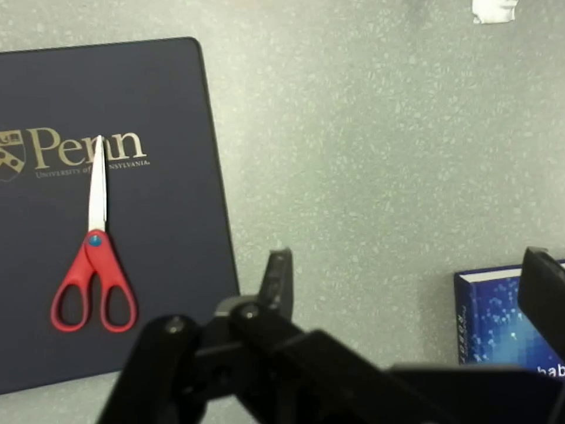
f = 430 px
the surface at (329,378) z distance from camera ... 3 in
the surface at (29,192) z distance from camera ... 15 in
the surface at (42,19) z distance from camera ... 15 in
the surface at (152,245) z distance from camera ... 16 in
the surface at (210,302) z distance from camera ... 16 in
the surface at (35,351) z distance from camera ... 16 in
